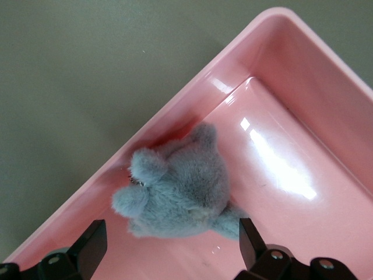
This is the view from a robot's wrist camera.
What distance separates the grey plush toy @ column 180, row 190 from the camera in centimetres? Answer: 16.1
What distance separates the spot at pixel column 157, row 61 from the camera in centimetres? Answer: 23.9
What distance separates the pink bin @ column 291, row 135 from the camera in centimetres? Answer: 21.8
